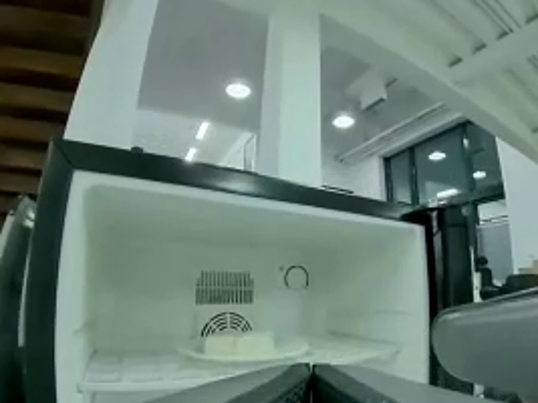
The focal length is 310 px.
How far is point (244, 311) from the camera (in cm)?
47.0
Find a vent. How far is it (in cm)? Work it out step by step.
Position in the image: (216, 287)
Opposite edges: (196, 288), (252, 288)
Apparent size = 252 - 196 = 56 px
Real size ~ 8.9 cm
Distance from the camera = focal length * real size / apparent size = 310 * 8.9 / 56 = 49.3 cm
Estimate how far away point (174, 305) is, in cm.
41.2
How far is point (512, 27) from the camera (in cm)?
199.2
